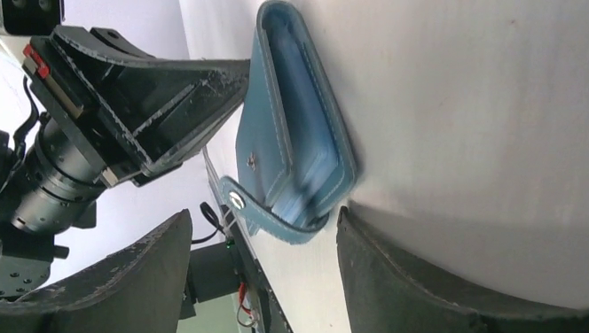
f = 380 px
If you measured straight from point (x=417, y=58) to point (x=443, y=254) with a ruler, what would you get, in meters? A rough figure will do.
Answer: around 0.05 m
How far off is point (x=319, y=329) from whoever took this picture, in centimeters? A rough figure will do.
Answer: around 22 cm
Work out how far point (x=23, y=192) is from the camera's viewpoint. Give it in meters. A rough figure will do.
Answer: around 0.24 m
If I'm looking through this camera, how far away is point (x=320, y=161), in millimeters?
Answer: around 131 mm
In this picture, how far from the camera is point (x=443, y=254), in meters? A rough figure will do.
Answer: around 0.10 m
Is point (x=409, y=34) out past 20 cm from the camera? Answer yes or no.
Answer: no
